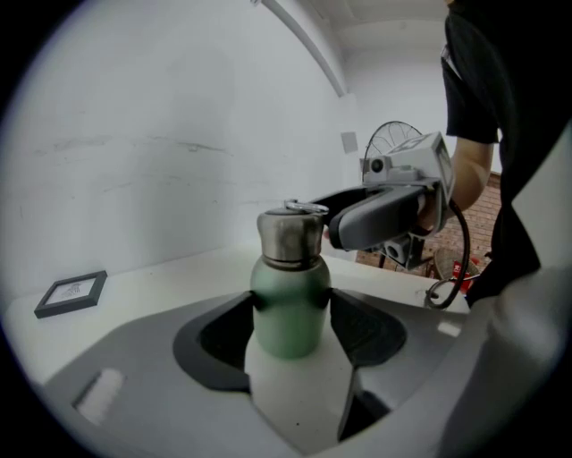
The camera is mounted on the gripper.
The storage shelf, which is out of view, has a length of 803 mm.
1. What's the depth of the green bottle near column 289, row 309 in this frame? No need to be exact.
It's about 8 centimetres away.
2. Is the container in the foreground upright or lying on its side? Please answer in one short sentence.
The container is upright.
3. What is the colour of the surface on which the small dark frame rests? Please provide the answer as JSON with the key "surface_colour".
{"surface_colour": "white"}
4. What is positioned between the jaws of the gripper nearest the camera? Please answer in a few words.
A green bottle
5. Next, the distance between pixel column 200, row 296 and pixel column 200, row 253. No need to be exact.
That's roughly 18 centimetres.
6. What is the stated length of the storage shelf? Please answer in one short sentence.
The stated length of the storage shelf is 803 mm.
